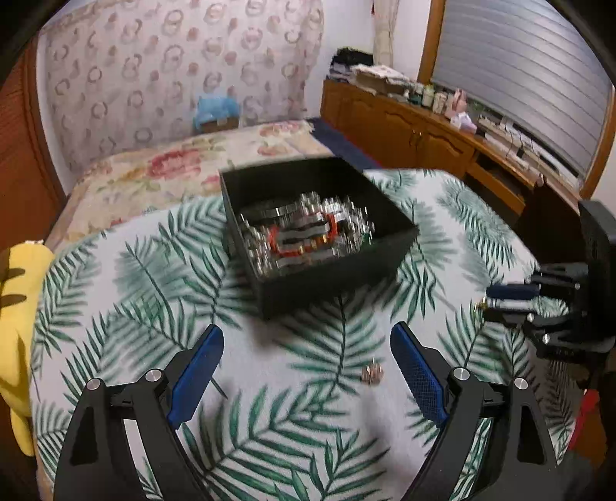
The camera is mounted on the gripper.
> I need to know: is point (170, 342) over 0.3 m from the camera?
Nope.
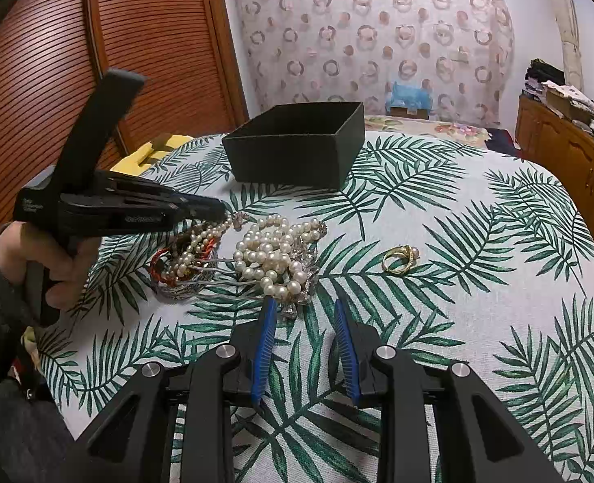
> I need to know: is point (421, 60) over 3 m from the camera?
Nope.
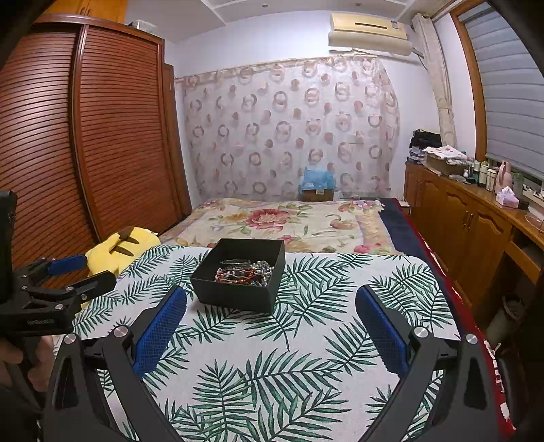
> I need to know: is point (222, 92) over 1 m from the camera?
Yep.
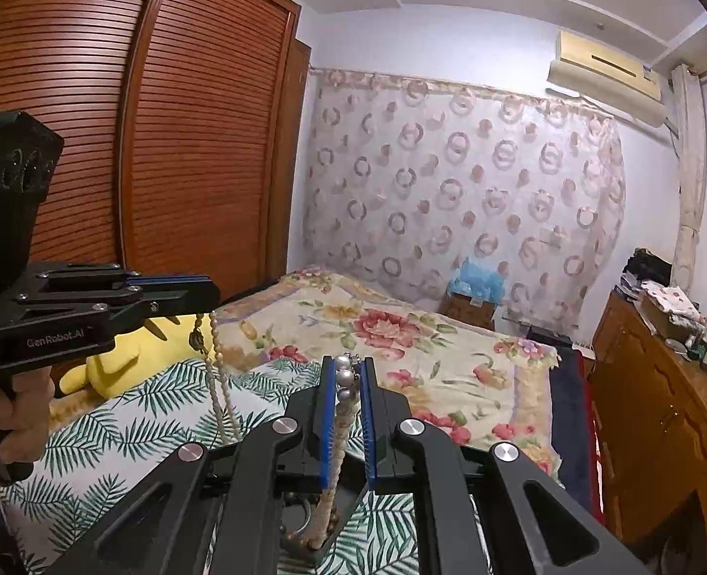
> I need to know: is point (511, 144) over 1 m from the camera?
Yep.
